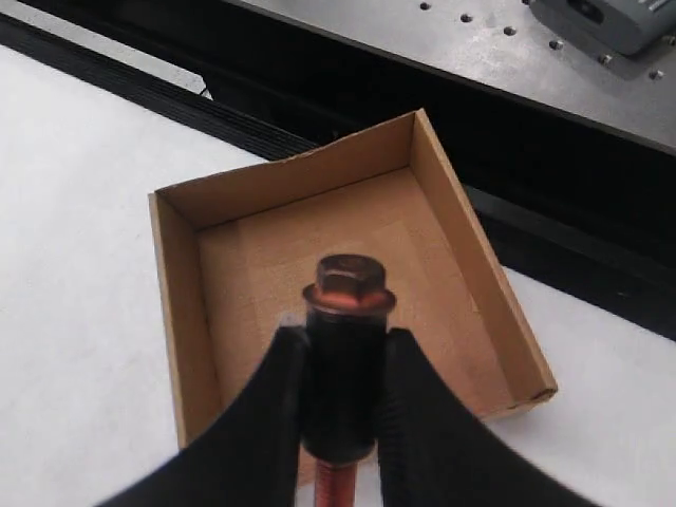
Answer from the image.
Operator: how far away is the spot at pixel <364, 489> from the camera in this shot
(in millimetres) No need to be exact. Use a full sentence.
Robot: From where the picture was taken, the spot at pixel <364, 489> is about 237 mm away.
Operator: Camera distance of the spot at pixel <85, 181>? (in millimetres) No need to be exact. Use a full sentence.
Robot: The range from the camera to the spot at pixel <85, 181> is 333 mm.
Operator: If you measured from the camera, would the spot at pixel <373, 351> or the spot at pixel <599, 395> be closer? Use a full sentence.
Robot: Of the spot at pixel <373, 351> and the spot at pixel <599, 395>, the one in front from the camera's view is the spot at pixel <373, 351>.
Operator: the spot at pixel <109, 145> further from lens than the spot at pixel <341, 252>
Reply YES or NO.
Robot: YES
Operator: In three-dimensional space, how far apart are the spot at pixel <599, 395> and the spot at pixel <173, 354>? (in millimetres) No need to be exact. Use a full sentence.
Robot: The distance separating the spot at pixel <599, 395> and the spot at pixel <173, 354> is roughly 197 mm.
